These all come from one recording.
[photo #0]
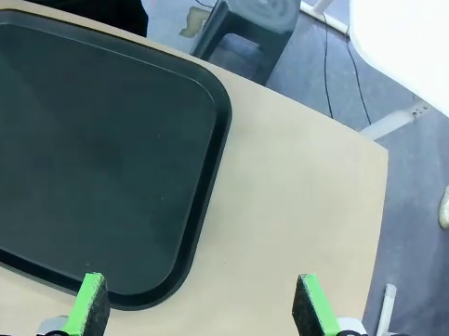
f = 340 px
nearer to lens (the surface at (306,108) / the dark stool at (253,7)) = The surface at (306,108)
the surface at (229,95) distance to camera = 38.5cm
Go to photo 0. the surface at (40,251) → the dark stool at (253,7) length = 101.3cm
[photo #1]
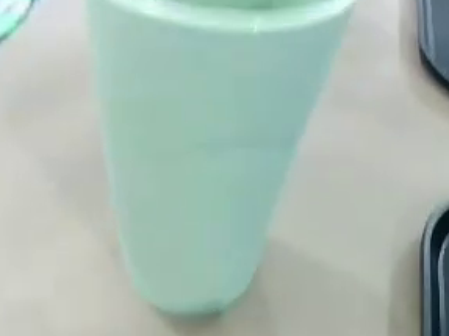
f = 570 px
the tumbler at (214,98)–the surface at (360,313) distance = 16.3cm
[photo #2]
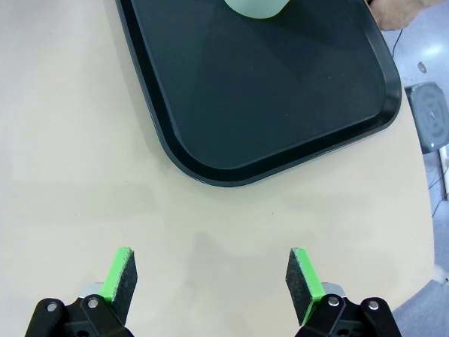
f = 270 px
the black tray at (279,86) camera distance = 24.6cm
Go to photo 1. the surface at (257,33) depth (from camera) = 14.3cm
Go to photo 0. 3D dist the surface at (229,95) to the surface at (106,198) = 18.2cm
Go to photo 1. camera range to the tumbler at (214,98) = 16.0cm
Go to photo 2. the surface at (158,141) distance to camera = 23.4cm
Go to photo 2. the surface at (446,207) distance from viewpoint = 133.5cm
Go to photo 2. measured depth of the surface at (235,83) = 24.0cm
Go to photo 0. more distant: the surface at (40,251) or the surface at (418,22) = The surface at (418,22)
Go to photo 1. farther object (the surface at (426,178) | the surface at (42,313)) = The surface at (426,178)
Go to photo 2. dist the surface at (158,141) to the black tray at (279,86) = 12.3cm
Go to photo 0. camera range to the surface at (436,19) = 61.6cm
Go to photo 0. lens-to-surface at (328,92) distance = 156.0cm
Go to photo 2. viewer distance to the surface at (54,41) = 21.7cm
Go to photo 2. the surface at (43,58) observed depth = 21.5cm
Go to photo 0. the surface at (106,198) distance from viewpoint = 31.2cm
